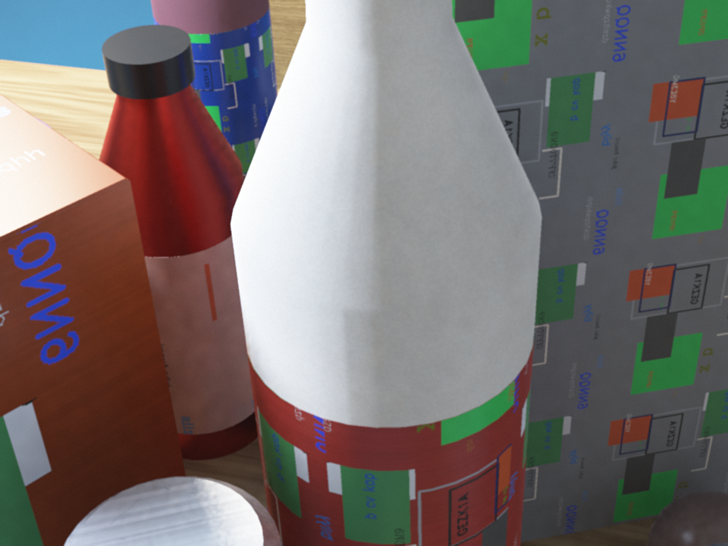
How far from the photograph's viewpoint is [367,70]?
24.4cm

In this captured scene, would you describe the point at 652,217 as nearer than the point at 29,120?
No

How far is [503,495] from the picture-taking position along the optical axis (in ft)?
1.025

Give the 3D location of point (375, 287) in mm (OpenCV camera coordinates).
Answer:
(3, 3, 255)

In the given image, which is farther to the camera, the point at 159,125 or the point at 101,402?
the point at 159,125

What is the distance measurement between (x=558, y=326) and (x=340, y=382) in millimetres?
124

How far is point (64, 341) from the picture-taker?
11.57 inches

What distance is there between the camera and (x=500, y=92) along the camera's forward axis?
31.9 cm

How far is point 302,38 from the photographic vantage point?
0.256 metres

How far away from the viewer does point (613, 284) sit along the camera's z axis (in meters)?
0.369

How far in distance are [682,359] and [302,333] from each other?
6.99 inches

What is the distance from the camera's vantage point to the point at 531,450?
0.408m

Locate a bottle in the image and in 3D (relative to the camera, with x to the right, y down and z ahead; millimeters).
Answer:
[183, 233], at (-64, -14, 411)

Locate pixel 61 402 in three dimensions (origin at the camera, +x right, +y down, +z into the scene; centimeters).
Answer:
(-7.8, 3.4, 30.2)

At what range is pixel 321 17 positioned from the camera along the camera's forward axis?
0.801ft

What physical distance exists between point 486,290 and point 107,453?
0.124 m

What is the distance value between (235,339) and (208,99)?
185 mm

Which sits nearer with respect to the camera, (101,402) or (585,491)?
(101,402)
